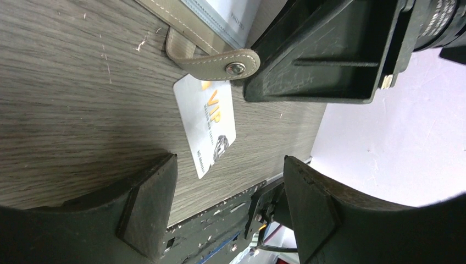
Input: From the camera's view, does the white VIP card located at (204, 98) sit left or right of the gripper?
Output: Left.
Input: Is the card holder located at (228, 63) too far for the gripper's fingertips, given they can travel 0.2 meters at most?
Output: No.
